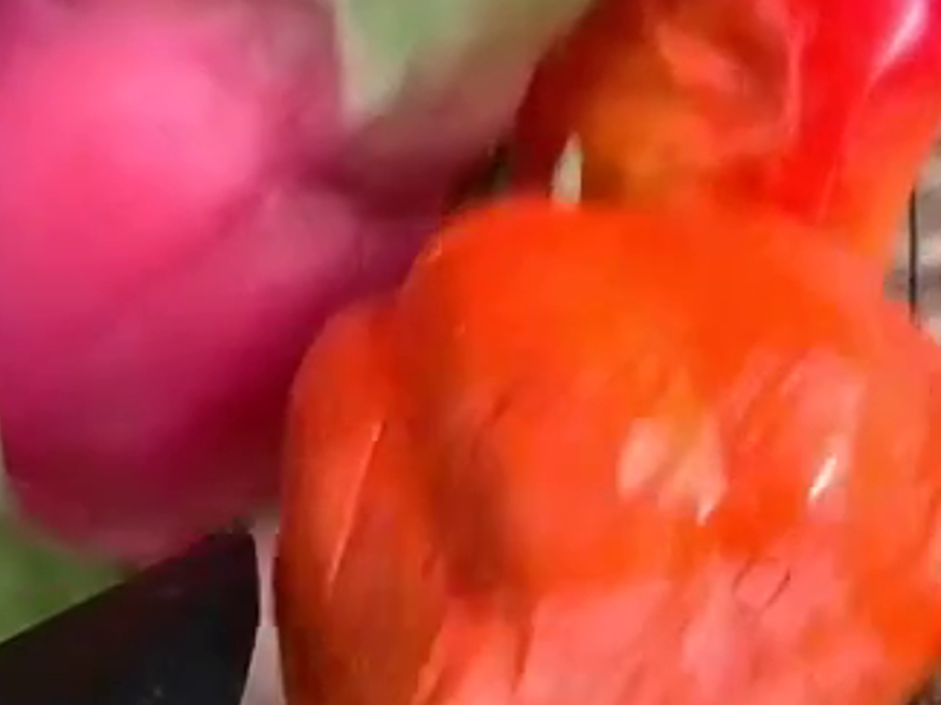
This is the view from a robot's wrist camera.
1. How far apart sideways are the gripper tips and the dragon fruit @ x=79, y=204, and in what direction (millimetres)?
Maybe 63 mm to the left.
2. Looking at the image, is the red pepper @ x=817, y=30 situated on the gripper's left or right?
Right!
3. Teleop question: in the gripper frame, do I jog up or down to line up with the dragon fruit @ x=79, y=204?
Go up.
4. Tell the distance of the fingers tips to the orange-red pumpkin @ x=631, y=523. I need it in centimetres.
Looks like 3.4 cm.
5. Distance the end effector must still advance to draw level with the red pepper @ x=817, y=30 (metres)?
About 0.015 m, forward only.
